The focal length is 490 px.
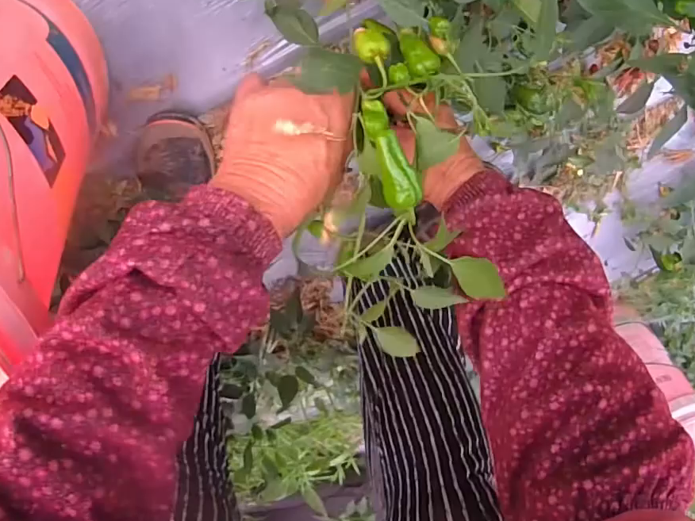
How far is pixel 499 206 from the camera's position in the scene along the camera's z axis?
0.312 meters

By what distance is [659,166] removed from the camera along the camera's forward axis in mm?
662

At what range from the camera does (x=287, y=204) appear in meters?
0.274

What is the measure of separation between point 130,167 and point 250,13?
0.831 feet

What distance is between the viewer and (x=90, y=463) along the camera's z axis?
175mm

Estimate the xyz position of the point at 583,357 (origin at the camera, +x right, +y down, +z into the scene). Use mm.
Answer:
(139, 60, 262)

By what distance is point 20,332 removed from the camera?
223mm

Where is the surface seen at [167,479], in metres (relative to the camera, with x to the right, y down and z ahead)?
(-0.083, 0.107, 0.206)

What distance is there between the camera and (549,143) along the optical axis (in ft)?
1.950

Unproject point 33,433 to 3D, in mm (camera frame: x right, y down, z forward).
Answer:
(-125, 76, 161)

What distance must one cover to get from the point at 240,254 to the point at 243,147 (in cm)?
7.3

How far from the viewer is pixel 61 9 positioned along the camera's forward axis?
365 millimetres

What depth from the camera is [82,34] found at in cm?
39.2

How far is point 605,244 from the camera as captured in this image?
748 mm
